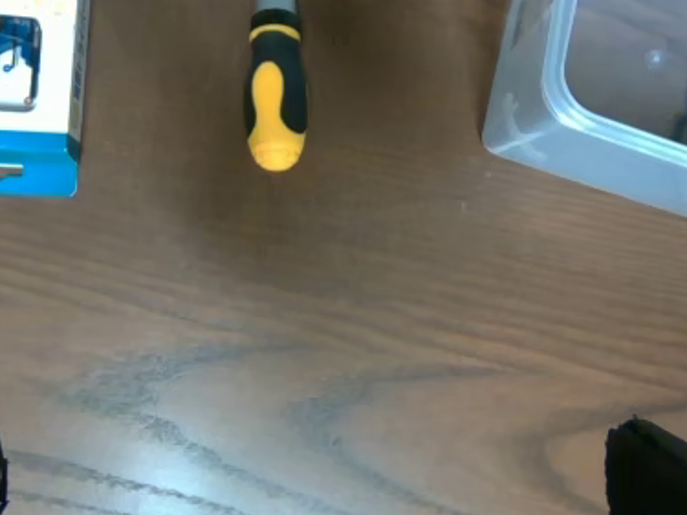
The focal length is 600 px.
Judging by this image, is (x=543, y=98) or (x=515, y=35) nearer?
(x=543, y=98)

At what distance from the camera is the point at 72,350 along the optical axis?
10.88 inches

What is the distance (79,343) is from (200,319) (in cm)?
5.7

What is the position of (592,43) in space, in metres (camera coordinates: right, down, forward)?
(0.135, -0.117, 0.324)

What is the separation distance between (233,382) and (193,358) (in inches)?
0.89

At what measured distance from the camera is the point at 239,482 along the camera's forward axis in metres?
0.285

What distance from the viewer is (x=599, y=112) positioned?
323mm

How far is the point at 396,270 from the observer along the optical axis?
302 millimetres

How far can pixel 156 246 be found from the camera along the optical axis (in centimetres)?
28.4

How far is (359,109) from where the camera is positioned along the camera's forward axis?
303 mm

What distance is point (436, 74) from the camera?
12.20 inches

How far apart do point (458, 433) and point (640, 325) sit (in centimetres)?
11.4

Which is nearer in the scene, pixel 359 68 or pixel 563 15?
pixel 563 15

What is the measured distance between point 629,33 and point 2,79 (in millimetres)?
323

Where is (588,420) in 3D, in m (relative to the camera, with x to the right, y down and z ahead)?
(0.126, 0.084, 0.314)

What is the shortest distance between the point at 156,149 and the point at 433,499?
220 millimetres

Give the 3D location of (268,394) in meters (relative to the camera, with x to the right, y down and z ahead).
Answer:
(-0.037, 0.066, 0.289)

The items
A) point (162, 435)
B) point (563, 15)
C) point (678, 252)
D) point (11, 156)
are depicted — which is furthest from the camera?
point (678, 252)

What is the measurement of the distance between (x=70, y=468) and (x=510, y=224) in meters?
0.246

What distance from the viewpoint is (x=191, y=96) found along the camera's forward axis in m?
0.290

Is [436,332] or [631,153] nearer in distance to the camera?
[631,153]

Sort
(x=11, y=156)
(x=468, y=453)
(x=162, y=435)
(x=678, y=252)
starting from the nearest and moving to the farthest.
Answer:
(x=11, y=156), (x=162, y=435), (x=468, y=453), (x=678, y=252)

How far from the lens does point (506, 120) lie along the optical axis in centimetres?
27.9
